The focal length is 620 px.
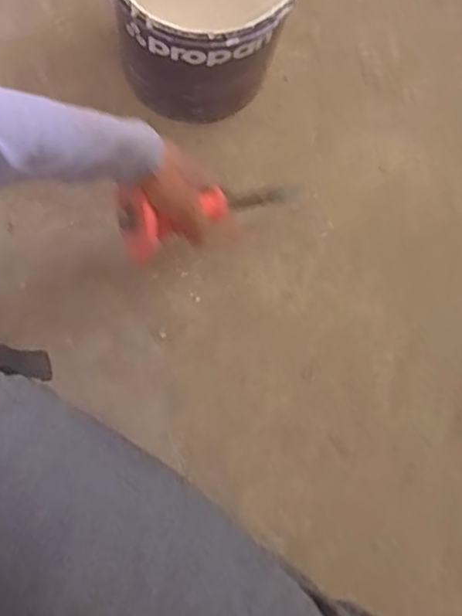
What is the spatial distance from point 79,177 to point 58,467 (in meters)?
0.224

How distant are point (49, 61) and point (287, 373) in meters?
0.442

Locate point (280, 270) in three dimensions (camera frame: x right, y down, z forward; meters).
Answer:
(0.050, -0.048, 0.675)

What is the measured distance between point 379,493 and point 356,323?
0.163 m

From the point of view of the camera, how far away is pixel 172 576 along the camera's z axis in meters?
0.299

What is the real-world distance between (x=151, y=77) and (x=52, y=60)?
0.525ft

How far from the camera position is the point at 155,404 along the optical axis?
0.646 metres

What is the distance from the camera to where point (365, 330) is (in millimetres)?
675

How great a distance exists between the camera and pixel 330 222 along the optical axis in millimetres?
685

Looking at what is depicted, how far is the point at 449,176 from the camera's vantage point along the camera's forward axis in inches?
27.46

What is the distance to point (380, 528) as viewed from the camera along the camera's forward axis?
66.9 cm

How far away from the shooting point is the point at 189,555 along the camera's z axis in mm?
310

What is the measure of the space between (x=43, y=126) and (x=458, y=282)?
0.468 meters

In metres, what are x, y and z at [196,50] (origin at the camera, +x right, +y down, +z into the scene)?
(-0.031, -0.233, 0.521)

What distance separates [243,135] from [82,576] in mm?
507

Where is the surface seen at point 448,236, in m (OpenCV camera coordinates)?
(0.227, -0.085, 0.687)

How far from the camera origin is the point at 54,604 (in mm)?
296

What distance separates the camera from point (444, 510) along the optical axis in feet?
2.234
